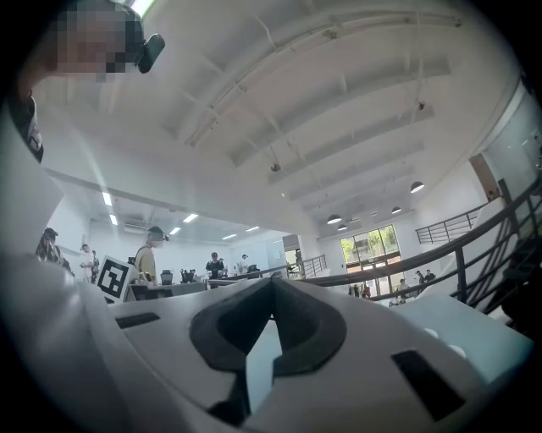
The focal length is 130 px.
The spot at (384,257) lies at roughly 588.7 centimeters from the camera.
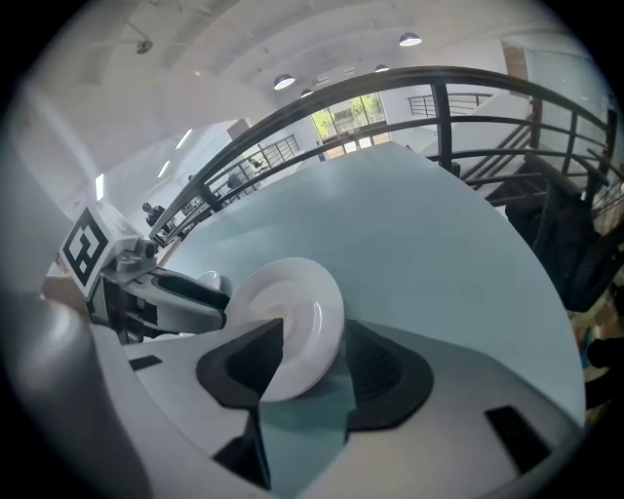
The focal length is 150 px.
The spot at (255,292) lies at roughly 15.1 centimeters from the camera.
